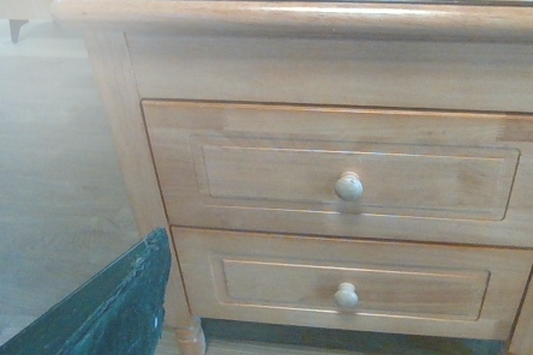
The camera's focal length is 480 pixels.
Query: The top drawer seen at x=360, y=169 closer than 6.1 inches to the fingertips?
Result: no
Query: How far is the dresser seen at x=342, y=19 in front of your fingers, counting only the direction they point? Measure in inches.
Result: around 10 inches
